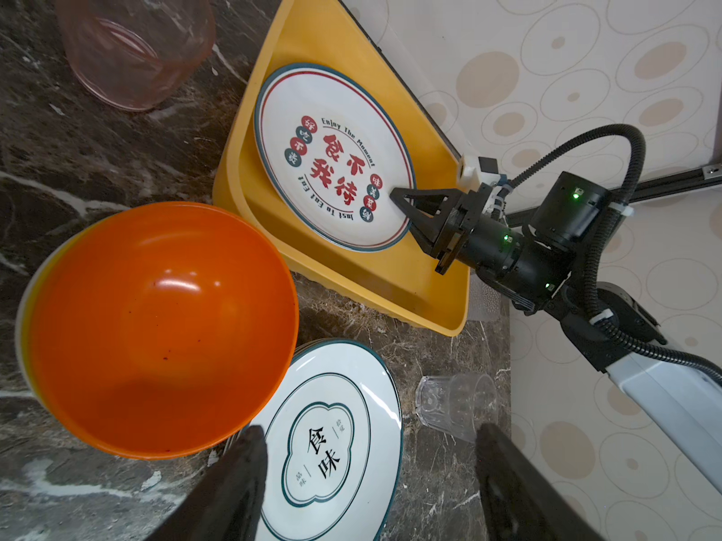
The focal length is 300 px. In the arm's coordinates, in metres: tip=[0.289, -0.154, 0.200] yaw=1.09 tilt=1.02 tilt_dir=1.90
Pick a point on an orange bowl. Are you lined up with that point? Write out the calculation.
Orange bowl: at (159, 314)
Where the gripper would land, going straight down: (214, 400)
Offset right in the picture ≈ -0.023 m
Offset up in the picture ≈ 0.044 m
Picture right, in the arm's axes = (cos(yaw), sin(yaw)) = (cos(1.09), sin(1.09)) = (0.462, 0.887)
Picture up, in the arm's axes = (-sin(yaw), cos(yaw)) = (-0.887, 0.462)
Move = offset right · picture right + offset up · picture up = -0.023 · (0.462, 0.887) + 0.044 · (-0.887, 0.462) = (-0.050, 0.000) m
Goal = tip + move = (0.289, -0.154) + (-0.050, 0.000) = (0.239, -0.154) m
Length of the move = √((-0.050)² + 0.000²) = 0.050 m
Lined up (within 0.02 m)? 0.050 ≥ 0.02, so no
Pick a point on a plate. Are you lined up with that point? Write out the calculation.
Plate: at (333, 151)
Where the gripper would land, going straight down: (214, 400)
Offset right in the picture ≈ 0.122 m
Offset up in the picture ≈ 0.215 m
Picture right, in the arm's axes = (cos(yaw), sin(yaw)) = (cos(1.09), sin(1.09)) = (0.462, 0.887)
Picture up, in the arm's axes = (-sin(yaw), cos(yaw)) = (-0.887, 0.462)
Move = offset right · picture right + offset up · picture up = 0.122 · (0.462, 0.887) + 0.215 · (-0.887, 0.462) = (-0.134, 0.208) m
Goal = tip + move = (0.289, -0.154) + (-0.134, 0.208) = (0.155, 0.054) m
Length of the move = √((-0.134)² + 0.208²) = 0.247 m
Lined up (within 0.02 m)? 0.247 ≥ 0.02, so no
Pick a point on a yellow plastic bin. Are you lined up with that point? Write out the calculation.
Yellow plastic bin: at (390, 278)
Where the gripper would land, going straight down: (214, 400)
Offset right in the picture ≈ 0.250 m
Offset up in the picture ≈ 0.103 m
Picture right, in the arm's axes = (cos(yaw), sin(yaw)) = (cos(1.09), sin(1.09)) = (0.462, 0.887)
Picture up, in the arm's axes = (-sin(yaw), cos(yaw)) = (-0.887, 0.462)
Move = offset right · picture right + offset up · picture up = 0.250 · (0.462, 0.887) + 0.103 · (-0.887, 0.462) = (0.024, 0.269) m
Goal = tip + move = (0.289, -0.154) + (0.024, 0.269) = (0.313, 0.115) m
Length of the move = √(0.024² + 0.269²) = 0.270 m
Lined up (within 0.02 m)? 0.270 ≥ 0.02, so no
